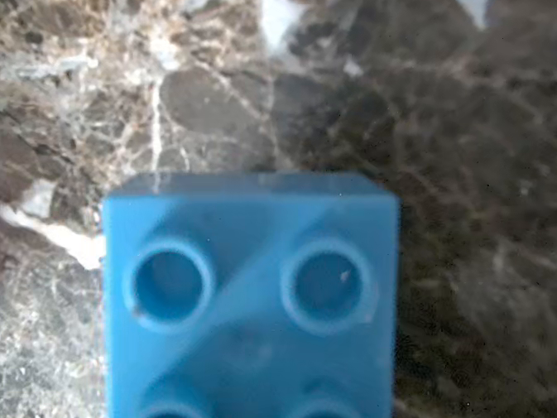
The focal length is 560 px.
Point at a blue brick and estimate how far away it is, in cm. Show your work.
Position in the image: (253, 265)
Opposite edges: (107, 333), (394, 334)
Apparent size = √((394 - 107)² + (334 - 333)²) = 287 px
Physical size ≈ 3.5 cm
Depth = focal length · physical size / apparent size = 560 · 3.5 / 287 = 6.8 cm
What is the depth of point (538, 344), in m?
0.086
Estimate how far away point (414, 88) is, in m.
0.088
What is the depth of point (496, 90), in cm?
8.2
